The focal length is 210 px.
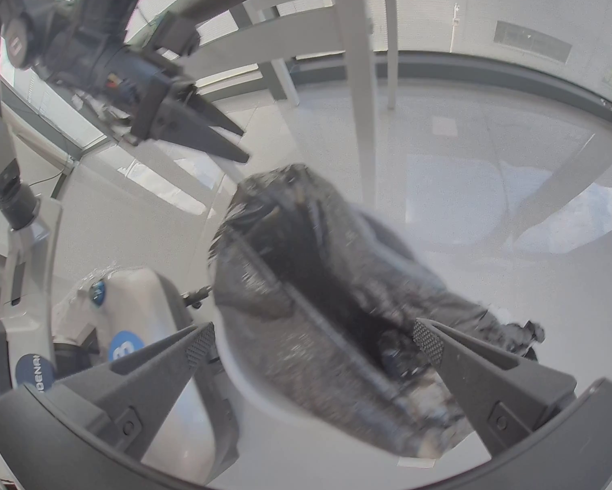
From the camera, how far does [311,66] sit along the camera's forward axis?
0.554 m

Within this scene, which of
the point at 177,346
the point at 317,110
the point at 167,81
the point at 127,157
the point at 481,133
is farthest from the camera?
the point at 127,157

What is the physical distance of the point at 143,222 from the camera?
0.657 m

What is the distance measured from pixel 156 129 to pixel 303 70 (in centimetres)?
66.4

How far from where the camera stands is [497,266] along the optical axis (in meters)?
0.306

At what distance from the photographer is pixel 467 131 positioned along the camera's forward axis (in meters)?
0.396

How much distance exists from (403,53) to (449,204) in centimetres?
54.5

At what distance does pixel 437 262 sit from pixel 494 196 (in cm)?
21.1

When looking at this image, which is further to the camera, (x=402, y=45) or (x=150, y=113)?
(x=402, y=45)

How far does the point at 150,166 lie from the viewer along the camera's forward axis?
75.9cm

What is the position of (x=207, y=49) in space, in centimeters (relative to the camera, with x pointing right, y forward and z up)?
(-10.8, 15.1, 20.3)

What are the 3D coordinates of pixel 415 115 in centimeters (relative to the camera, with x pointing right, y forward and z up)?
(29.6, 45.1, 34.3)

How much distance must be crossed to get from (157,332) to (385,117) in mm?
663

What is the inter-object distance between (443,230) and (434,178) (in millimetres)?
121

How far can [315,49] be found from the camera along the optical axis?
0.142 m

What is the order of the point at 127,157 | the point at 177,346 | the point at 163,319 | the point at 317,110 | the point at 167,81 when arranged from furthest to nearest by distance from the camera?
the point at 127,157, the point at 317,110, the point at 163,319, the point at 167,81, the point at 177,346

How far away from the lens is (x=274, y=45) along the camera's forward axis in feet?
0.471

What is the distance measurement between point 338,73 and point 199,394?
2.818ft

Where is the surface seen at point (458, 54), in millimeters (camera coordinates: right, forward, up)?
(497, 401, 599)

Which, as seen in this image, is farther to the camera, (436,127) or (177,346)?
(436,127)

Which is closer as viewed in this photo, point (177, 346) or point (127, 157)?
point (177, 346)

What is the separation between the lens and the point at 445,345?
67 mm

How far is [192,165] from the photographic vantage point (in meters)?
0.663
